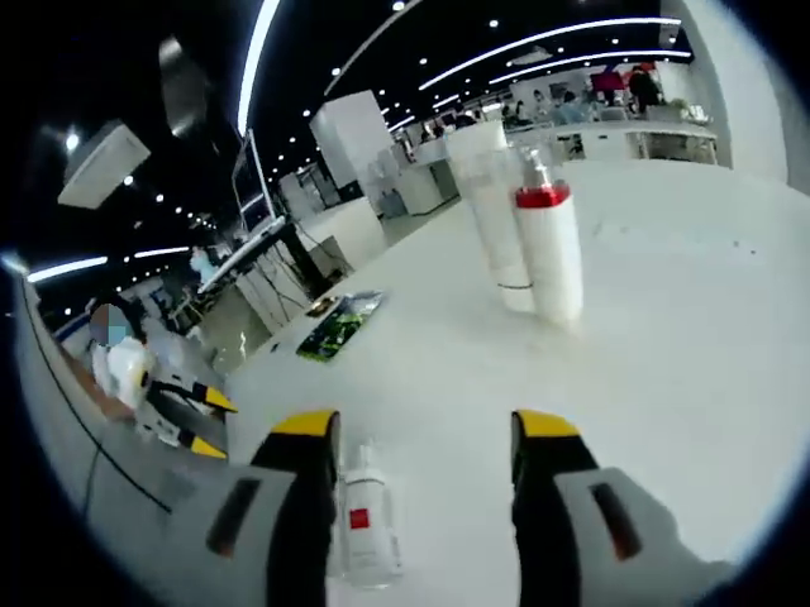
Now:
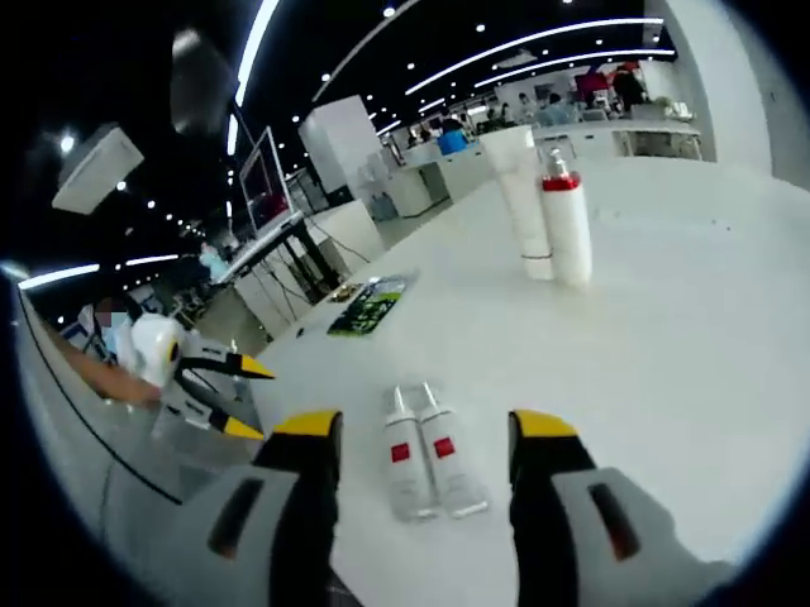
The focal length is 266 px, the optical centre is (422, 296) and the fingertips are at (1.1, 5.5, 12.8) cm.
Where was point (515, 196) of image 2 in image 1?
[488, 212]
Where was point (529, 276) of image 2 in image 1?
[507, 306]
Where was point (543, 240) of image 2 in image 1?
[521, 268]
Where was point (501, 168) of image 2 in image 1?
[471, 176]
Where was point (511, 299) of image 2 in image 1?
[486, 332]
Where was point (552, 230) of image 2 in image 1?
[531, 256]
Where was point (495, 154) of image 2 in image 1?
[463, 159]
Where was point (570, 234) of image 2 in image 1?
[553, 261]
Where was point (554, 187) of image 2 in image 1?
[533, 203]
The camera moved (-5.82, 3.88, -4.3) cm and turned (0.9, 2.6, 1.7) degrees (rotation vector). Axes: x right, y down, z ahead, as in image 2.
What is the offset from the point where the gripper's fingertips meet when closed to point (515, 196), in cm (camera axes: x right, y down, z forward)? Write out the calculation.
Same point in image 1: (488, 212)
Lens distortion: too large to triangulate
Estimated depth ≈ 26.2 cm
Right of the camera ≈ 10.1 cm
Down from the camera ≈ -10.8 cm
From the fingertips = (right, down, depth) − fingertips = (10.1, -10.8, 26.2) − (1.1, 5.5, 12.8) = (9.0, -16.3, 13.4) cm
Would closing now pinch that exact spot? no
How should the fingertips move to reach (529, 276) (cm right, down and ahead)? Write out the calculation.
Same point in image 1: (507, 306)
Lens distortion: too large to triangulate
Estimated depth ≈ 32.5 cm
Right of the camera ≈ 13.9 cm
Down from the camera ≈ -2.6 cm
From the fingertips = (right, down, depth) − fingertips = (13.9, -2.6, 32.5) − (1.1, 5.5, 12.8) = (12.8, -8.1, 19.7) cm
Would closing now pinch that exact spot? no
